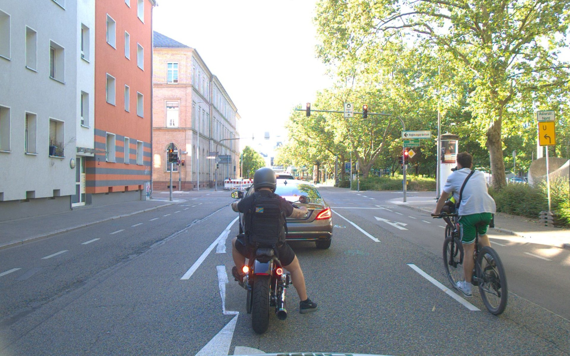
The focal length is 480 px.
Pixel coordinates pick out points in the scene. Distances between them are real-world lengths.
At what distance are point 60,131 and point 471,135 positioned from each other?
17371 millimetres

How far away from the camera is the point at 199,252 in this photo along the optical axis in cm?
974

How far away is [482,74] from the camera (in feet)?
61.7

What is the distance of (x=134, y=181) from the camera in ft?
90.5

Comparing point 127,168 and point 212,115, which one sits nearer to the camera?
point 127,168

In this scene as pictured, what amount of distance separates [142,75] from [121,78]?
3953 mm

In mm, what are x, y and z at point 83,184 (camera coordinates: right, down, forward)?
(-9252, 390, 21542)

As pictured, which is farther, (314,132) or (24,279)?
(314,132)

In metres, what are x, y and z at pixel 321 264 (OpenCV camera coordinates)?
(0.57, 1.51, 8.52)

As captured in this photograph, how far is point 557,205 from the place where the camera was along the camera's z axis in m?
15.4

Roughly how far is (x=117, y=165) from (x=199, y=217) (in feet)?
28.0

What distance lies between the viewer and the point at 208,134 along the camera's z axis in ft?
196

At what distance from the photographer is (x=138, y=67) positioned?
1110 inches

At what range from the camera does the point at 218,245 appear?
10870 mm

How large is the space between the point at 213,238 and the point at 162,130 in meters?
38.1

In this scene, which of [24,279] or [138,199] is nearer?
[24,279]

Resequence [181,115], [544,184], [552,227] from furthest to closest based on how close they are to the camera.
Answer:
1. [181,115]
2. [544,184]
3. [552,227]

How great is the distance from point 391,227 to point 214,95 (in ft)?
169

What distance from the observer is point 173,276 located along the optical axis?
7481 millimetres

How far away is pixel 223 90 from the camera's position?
7002cm

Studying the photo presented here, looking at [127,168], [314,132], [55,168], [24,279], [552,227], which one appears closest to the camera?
[24,279]

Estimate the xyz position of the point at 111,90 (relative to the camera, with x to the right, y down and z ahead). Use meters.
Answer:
(-9.08, -4.11, 24.41)

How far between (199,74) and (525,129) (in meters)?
39.2
